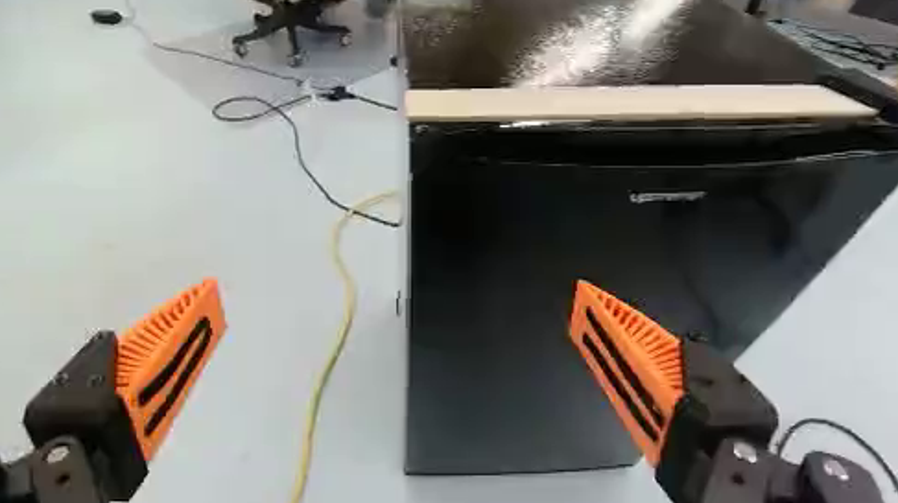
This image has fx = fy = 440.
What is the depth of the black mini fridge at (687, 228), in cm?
44.5
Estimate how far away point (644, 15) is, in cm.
56.6
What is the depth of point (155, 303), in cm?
116.4
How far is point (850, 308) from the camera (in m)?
1.161
